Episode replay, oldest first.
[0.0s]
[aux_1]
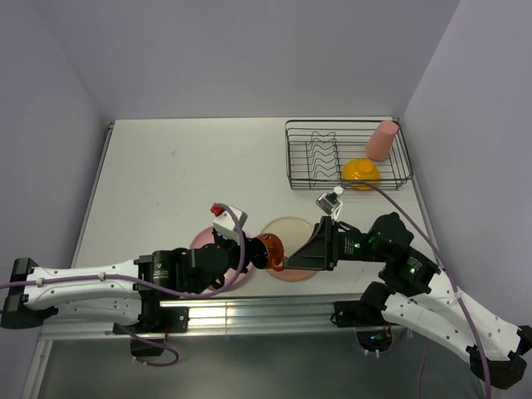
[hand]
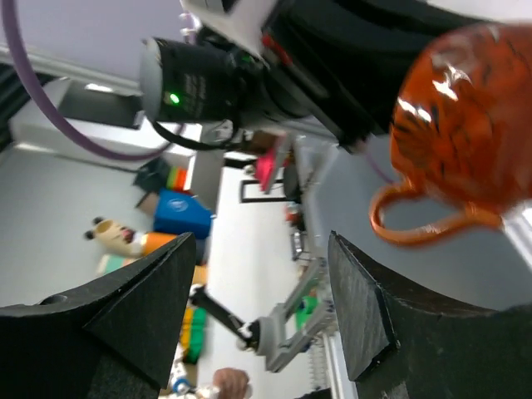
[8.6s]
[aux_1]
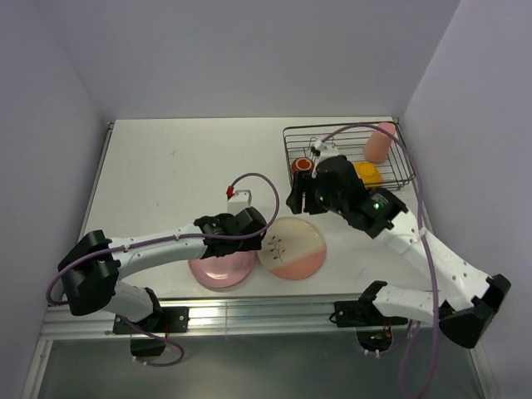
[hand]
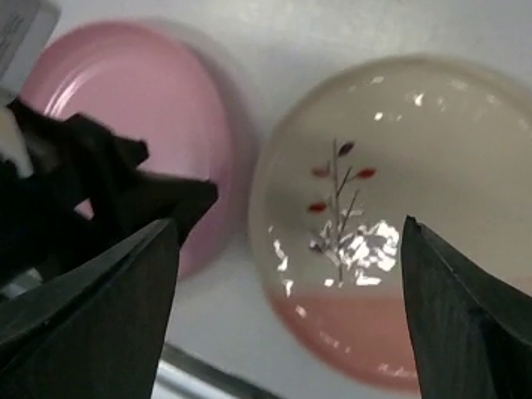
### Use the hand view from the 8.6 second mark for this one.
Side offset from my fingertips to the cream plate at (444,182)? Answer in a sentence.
The left/right displacement of the cream plate at (444,182) relative to the tool tip is 0.088 m right.

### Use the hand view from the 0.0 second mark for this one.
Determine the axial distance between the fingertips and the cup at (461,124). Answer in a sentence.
Ignoring sideways offset, the cup at (461,124) is ahead of the fingertips along the approach axis by 0.015 m.

